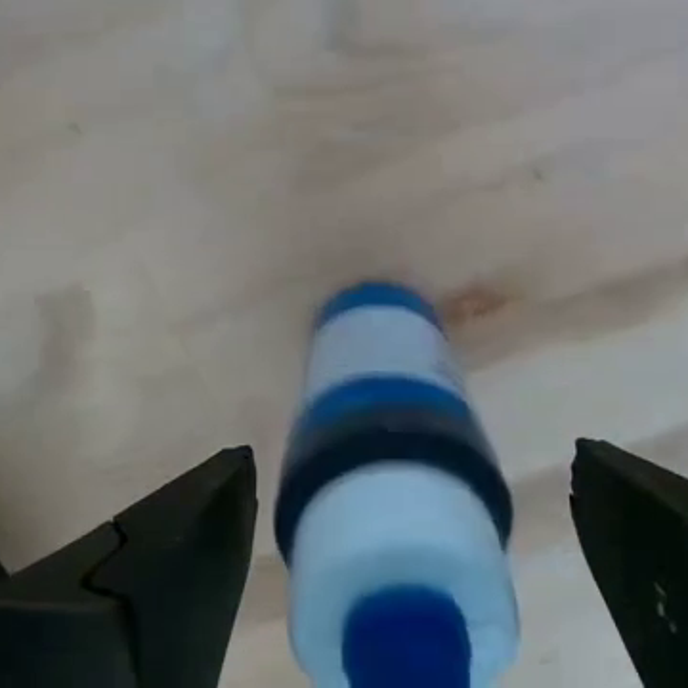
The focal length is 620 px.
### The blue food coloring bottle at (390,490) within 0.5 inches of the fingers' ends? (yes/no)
No

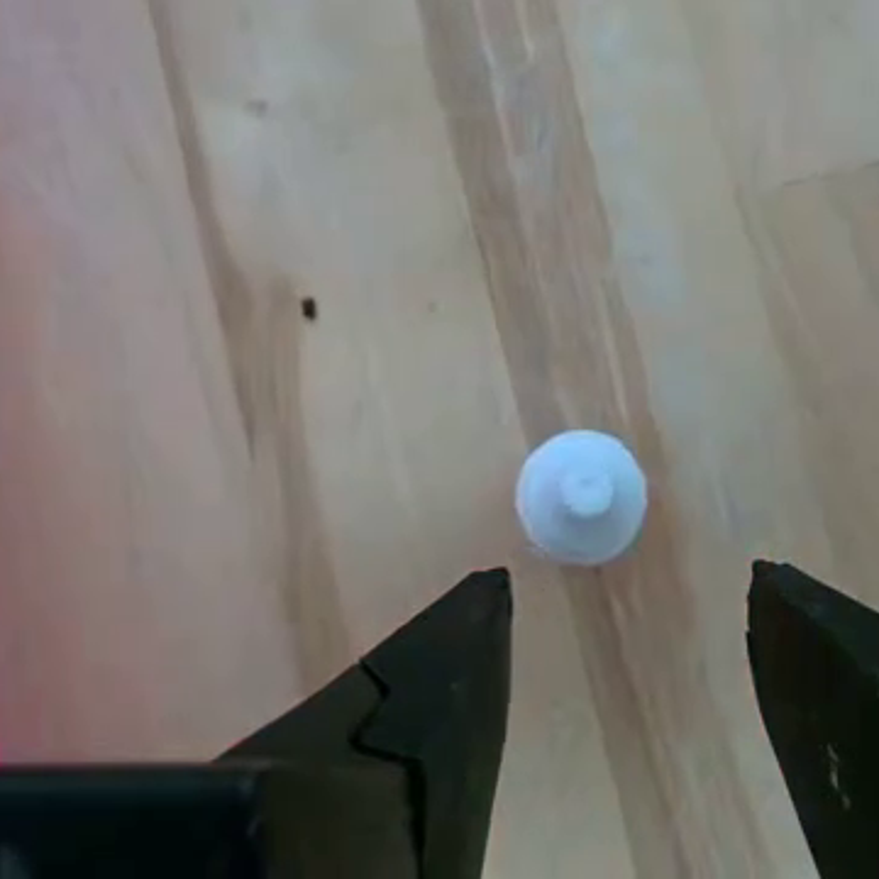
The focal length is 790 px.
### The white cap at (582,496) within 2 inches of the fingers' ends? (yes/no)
Yes

